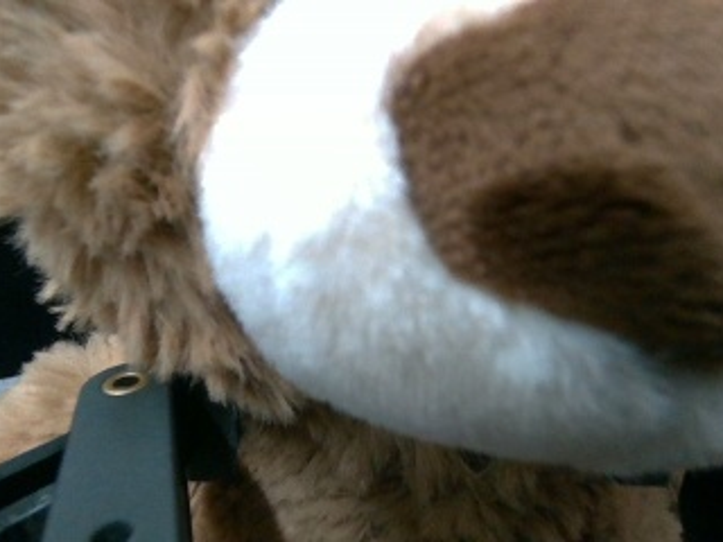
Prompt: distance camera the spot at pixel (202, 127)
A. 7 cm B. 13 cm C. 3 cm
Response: A

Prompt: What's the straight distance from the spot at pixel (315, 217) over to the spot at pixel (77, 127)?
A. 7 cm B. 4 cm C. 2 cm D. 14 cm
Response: B

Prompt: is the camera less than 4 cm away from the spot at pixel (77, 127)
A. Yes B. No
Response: B

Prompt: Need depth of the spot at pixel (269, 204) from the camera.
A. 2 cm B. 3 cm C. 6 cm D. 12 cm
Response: C

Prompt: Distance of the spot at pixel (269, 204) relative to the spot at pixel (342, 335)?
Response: 2 cm.

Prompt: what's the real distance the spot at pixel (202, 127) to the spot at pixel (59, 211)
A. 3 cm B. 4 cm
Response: A

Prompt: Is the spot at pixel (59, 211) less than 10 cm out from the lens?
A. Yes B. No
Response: A

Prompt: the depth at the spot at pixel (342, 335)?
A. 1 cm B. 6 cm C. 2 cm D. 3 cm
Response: B

